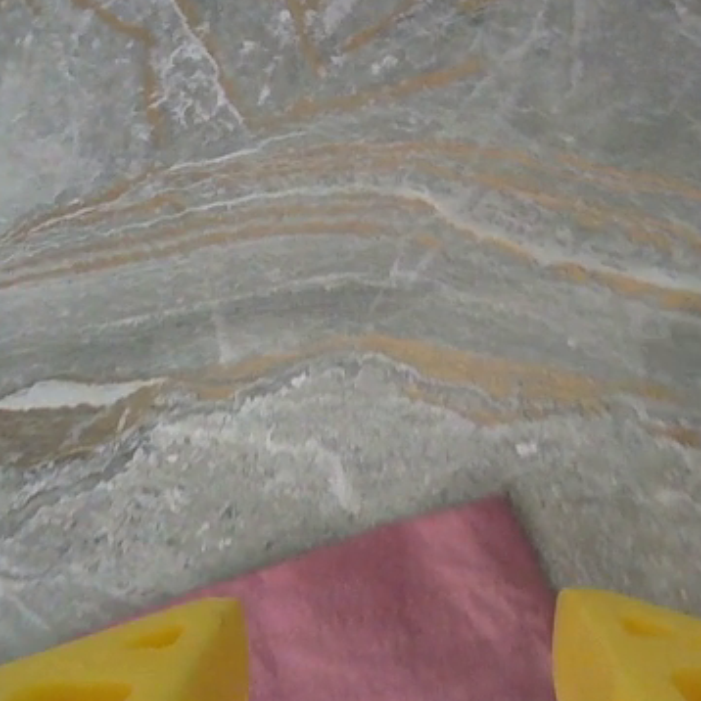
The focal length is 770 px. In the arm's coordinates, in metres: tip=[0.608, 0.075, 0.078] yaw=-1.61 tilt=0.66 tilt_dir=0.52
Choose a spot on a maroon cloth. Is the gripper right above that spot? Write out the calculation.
Maroon cloth: pixel (400, 641)
Going straight down, the gripper lands at: (507, 555)
Gap right in the image ~ -0.021 m
Gap up in the image ~ -0.017 m
Image right, in the arm's axes = (cos(yaw), sin(yaw)) = (cos(-1.61), sin(-1.61)) = (-0.039, -0.999)
Image up, in the arm's axes = (-sin(yaw), cos(yaw)) = (0.999, -0.039)
Move = gap right * image right + gap up * image up = -0.021 * (-0.039, -0.999) + (-0.017) * (0.999, -0.039) = (-0.016, 0.022) m
Goal = tip + move = (0.608, 0.075) + (-0.016, 0.022) = (0.592, 0.097) m
Length of the move = sqrt((-0.016)**2 + 0.022**2) = 0.027 m
Lined up (within 0.02 m)? 0.027 >= 0.02, so no
